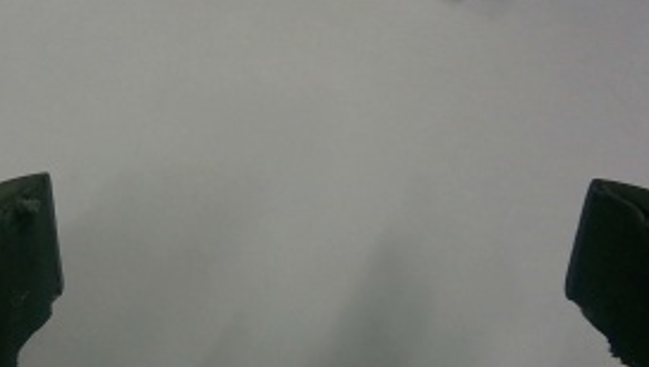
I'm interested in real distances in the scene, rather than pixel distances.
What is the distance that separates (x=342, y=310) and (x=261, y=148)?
63 millimetres

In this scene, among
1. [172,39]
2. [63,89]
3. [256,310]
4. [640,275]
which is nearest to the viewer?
[640,275]

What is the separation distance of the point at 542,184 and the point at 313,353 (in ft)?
0.347

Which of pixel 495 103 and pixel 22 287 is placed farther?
pixel 495 103

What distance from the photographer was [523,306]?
168mm

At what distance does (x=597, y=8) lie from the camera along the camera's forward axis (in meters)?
0.262

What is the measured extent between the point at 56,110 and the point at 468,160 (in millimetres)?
149

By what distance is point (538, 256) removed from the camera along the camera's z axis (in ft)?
0.586

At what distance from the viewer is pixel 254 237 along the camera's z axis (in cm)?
16.2

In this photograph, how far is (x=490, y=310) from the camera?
0.164 metres

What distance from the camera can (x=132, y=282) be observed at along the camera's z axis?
147mm

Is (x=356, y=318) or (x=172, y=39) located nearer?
(x=356, y=318)

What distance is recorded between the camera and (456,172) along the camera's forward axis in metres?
0.192

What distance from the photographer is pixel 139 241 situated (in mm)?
154

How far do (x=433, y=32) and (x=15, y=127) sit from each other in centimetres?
17.3

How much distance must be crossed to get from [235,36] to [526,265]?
0.137 m

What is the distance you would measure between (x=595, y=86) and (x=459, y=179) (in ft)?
0.283

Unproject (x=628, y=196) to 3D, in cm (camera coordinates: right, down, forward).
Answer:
(4.4, 0.2, 8.1)

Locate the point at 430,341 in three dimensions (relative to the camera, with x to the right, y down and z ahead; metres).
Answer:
(0.030, 0.046, 0.155)

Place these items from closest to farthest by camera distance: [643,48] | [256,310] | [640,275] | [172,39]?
[640,275]
[256,310]
[172,39]
[643,48]

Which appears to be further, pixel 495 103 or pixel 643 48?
pixel 643 48

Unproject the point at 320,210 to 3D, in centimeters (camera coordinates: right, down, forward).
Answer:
(-0.2, 0.9, 17.2)

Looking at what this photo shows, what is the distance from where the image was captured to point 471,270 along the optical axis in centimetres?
17.1
